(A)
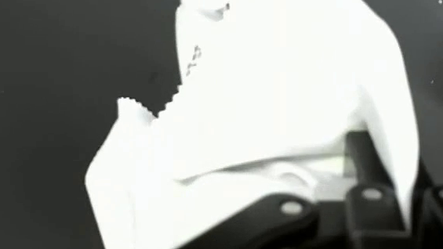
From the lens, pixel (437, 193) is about one hundred twenty-six millimetres away.
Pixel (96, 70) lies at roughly four hundred two millimetres from the camera.
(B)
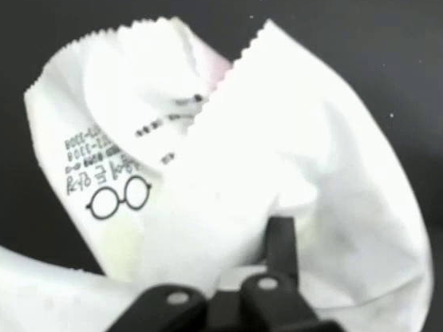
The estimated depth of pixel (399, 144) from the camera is four hundred eighteen millimetres.
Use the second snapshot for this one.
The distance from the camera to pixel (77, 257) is three hundred ninety-eight millimetres.
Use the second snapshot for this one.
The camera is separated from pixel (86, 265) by four hundred millimetres.
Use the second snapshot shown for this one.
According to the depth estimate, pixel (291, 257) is one hundred forty-one millimetres from the camera.
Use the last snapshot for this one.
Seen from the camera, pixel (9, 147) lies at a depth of three hundred seventy-nine millimetres.
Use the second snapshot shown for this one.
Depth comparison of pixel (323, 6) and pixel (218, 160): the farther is pixel (323, 6).
